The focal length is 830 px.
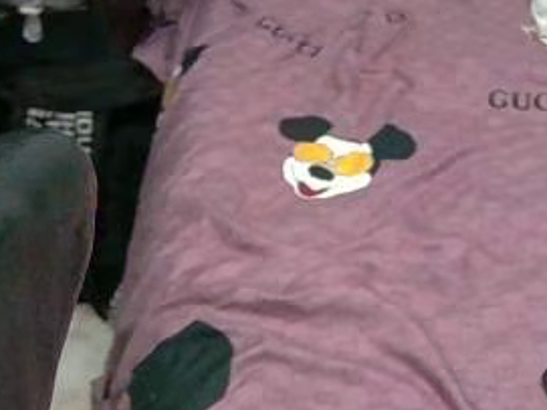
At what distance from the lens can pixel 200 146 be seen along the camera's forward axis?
81.1cm

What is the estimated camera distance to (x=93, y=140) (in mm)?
1116

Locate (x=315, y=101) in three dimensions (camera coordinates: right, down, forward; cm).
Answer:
(4.4, -10.9, 85.5)

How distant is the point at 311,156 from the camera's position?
0.784 meters

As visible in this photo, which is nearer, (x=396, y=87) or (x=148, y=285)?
(x=148, y=285)

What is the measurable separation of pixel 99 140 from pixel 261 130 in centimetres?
37.2

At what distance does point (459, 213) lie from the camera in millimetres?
699

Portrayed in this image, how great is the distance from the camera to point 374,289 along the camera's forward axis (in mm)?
616

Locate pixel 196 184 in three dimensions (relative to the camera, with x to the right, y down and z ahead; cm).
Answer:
(-7.1, -1.9, 76.0)

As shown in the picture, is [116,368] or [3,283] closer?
[3,283]

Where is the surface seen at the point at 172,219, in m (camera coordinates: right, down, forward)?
(-0.089, 0.012, 0.733)

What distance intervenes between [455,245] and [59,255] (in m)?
0.599

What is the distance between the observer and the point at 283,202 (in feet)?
2.390

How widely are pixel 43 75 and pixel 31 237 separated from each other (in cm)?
109.3

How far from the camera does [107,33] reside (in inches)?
45.04

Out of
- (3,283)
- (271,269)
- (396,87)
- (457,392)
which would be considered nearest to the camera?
(3,283)

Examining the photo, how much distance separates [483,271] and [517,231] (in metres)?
0.061

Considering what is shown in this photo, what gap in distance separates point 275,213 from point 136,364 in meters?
0.175

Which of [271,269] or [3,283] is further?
[271,269]

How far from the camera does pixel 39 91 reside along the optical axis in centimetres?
109.6

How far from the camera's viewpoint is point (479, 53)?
35.78 inches

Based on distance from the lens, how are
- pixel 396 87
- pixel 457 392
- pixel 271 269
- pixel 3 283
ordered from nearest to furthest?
pixel 3 283, pixel 457 392, pixel 271 269, pixel 396 87

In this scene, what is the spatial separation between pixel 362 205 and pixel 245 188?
0.109 m
